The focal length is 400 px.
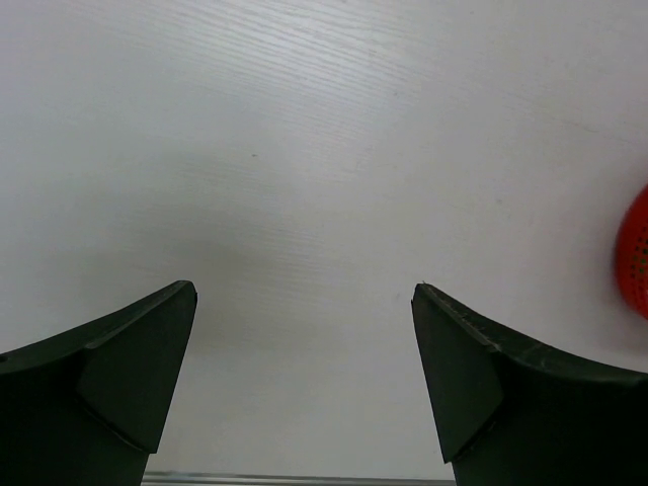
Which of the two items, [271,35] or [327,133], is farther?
[327,133]

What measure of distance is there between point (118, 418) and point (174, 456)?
308mm

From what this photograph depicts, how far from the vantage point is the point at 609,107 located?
1.111 feet

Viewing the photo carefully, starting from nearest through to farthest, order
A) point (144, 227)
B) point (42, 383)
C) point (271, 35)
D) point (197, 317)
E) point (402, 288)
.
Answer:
point (42, 383), point (271, 35), point (144, 227), point (197, 317), point (402, 288)

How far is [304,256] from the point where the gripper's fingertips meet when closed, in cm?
17.4

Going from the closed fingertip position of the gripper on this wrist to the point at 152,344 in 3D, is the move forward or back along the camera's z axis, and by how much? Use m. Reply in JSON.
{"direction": "back", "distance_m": 0.035}

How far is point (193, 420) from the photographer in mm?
348

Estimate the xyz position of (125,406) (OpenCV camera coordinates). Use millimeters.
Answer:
(-48, 40, 99)

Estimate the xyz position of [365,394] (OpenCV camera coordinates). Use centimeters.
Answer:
(4.6, 14.0, 37.6)

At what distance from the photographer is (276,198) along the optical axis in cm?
30.5

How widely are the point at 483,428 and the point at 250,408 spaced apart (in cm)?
30.4

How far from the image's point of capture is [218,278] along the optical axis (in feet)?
1.030

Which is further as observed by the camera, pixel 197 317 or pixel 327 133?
pixel 197 317

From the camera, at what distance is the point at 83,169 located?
27.2 cm

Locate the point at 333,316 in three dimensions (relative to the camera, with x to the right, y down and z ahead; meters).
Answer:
(0.015, 0.060, 0.344)

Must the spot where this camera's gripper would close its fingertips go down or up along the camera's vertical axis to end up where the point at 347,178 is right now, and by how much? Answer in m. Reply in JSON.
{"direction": "up", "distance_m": 0.070}

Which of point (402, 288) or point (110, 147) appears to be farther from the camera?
point (402, 288)

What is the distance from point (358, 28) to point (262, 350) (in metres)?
0.262

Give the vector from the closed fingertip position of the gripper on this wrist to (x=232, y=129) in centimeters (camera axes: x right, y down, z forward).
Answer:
(-5.5, -10.1, 13.4)

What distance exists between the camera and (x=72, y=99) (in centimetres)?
25.8

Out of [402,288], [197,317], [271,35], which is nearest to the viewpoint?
[271,35]

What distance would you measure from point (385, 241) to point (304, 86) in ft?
0.452

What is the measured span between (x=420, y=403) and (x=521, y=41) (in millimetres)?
332

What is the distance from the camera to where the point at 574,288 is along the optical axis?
1.278ft

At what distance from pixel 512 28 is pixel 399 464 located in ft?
1.360

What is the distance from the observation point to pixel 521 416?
0.070 m

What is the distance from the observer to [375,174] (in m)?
0.314
